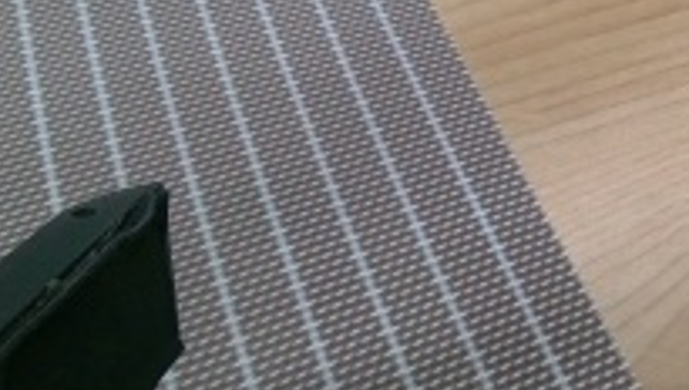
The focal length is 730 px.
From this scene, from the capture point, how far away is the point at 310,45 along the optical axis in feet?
0.54

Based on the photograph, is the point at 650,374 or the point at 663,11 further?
the point at 663,11

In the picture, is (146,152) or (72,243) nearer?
(72,243)

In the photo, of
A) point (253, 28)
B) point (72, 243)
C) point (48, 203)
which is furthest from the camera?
point (253, 28)

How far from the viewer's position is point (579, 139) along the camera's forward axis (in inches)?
6.00

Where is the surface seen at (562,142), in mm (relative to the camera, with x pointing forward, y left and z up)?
(152, -47, 11)

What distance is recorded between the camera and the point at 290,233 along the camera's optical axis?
0.14 m

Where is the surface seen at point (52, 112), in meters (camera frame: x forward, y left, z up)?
(0.159, 0.060, 0.017)

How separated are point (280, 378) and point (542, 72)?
0.287ft

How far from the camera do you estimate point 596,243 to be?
0.14m

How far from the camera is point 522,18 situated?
16.9 centimetres

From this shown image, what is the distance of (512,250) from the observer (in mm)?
140

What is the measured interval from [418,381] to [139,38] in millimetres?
97

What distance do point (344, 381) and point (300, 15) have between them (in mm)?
85

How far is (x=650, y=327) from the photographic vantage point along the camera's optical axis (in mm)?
132

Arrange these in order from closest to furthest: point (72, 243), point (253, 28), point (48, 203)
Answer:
point (72, 243) < point (48, 203) < point (253, 28)

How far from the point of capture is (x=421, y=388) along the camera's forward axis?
0.13 metres

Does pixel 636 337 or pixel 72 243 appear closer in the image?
pixel 72 243

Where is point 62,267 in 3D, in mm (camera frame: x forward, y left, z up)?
(74, 27, -7)

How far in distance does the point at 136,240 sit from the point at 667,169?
4.41 inches

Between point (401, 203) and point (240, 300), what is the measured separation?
0.04 metres

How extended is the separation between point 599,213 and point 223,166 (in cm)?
7.7

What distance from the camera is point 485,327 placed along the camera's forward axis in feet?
0.43
